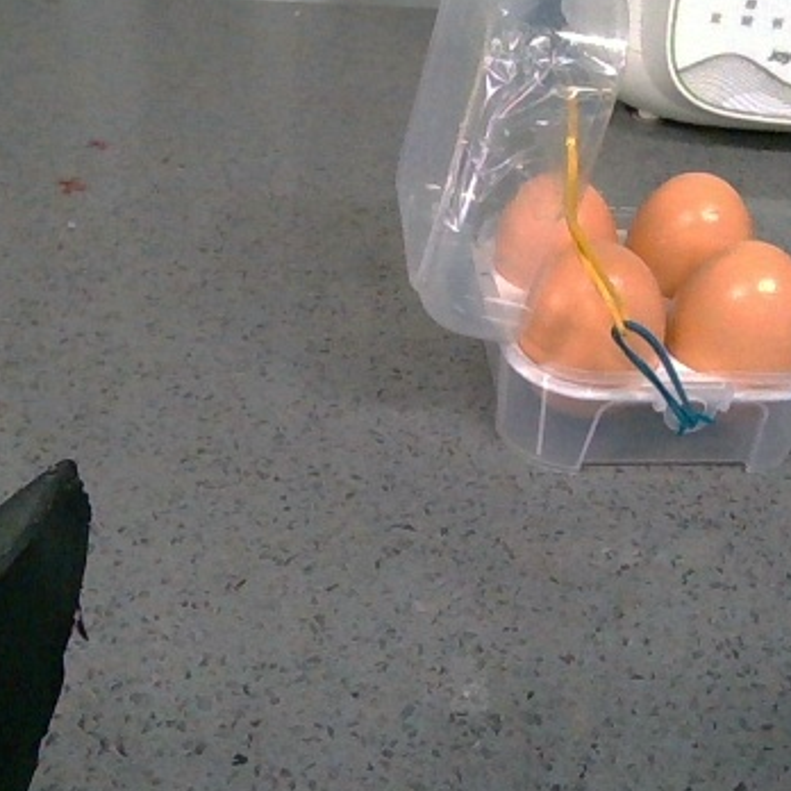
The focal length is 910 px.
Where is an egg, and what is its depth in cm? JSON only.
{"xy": [744, 314], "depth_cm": 24.7}
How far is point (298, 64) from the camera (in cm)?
58.7
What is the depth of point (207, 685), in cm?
20.0
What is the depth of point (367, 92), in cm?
54.5
